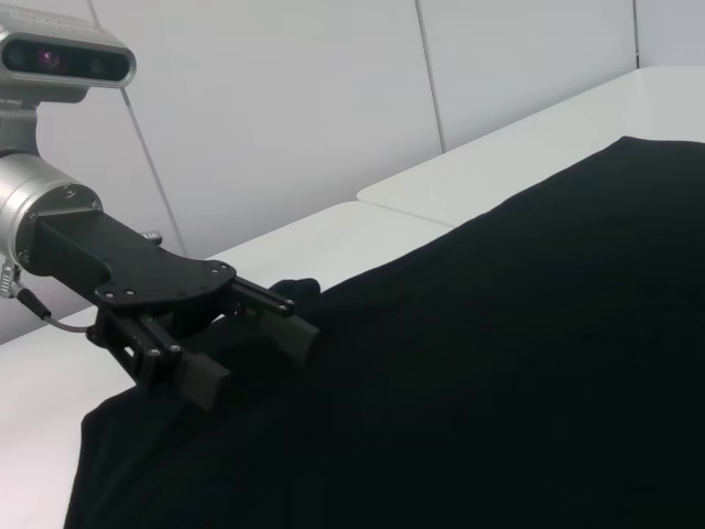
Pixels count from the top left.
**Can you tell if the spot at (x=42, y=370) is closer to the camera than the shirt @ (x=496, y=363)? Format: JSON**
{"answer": false}

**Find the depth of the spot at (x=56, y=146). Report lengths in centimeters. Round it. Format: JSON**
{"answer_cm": 71}

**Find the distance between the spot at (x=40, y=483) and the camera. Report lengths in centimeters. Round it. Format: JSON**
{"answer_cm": 43}

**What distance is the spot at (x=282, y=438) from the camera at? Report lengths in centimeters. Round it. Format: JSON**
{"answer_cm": 42}

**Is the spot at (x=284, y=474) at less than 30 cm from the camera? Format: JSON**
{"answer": false}

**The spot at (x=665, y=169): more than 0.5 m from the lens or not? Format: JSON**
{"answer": true}

